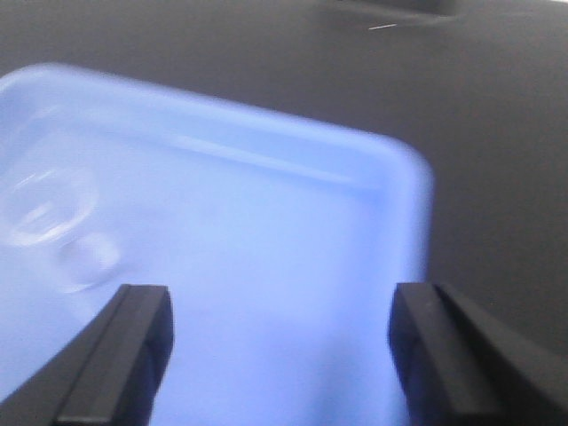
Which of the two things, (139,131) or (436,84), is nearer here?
(139,131)

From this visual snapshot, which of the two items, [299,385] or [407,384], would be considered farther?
[299,385]

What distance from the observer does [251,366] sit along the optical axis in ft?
0.759

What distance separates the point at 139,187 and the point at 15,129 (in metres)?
0.115

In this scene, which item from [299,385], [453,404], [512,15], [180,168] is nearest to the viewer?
[453,404]

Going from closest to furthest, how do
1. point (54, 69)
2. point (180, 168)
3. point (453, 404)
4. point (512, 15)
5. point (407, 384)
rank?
point (453, 404) < point (407, 384) < point (180, 168) < point (54, 69) < point (512, 15)

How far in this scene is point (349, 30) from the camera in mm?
457

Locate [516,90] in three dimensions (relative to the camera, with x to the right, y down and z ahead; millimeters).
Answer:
(211, -98, 401)

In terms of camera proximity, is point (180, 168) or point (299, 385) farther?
point (180, 168)

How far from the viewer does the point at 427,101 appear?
385 millimetres

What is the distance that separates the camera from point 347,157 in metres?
0.306

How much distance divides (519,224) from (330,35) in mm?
263

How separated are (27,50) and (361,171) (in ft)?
1.102

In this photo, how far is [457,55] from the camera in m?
0.435

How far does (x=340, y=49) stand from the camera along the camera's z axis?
17.09 inches

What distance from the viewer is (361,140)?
1.004 feet

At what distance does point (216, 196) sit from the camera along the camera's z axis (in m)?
0.305

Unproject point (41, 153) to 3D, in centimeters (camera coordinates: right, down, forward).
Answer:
(-17.9, -3.3, 32.6)

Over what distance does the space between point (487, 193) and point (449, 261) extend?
0.232 feet

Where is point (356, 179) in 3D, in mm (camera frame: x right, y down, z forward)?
(51, -13, 309)

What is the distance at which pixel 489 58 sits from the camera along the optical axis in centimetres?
43.4

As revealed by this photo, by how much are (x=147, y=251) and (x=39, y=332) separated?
0.071 metres

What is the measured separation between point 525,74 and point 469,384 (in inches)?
16.53
